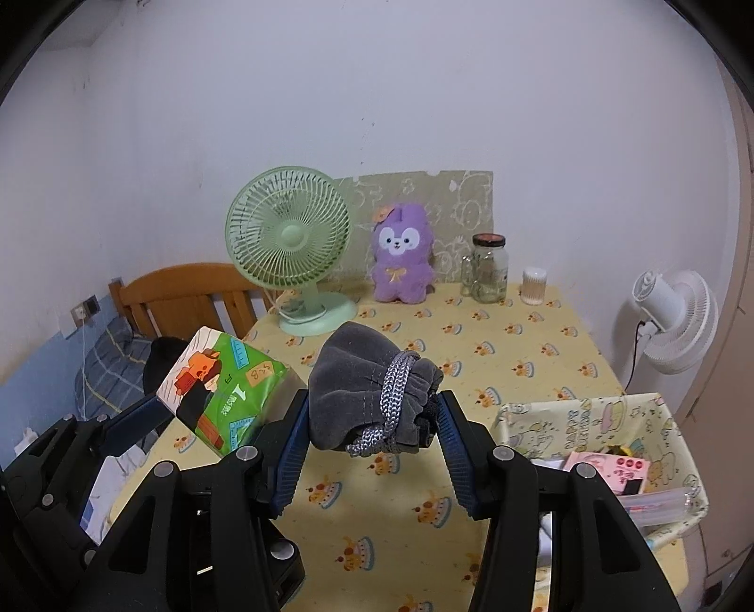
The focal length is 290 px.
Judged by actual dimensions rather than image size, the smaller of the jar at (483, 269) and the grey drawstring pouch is the grey drawstring pouch.
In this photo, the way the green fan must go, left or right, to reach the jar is right.
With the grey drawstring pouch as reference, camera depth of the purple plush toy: farther.
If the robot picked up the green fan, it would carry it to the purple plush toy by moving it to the right in the frame.
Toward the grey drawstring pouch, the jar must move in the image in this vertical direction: down.
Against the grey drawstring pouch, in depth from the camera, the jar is farther.
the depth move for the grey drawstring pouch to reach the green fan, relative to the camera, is farther
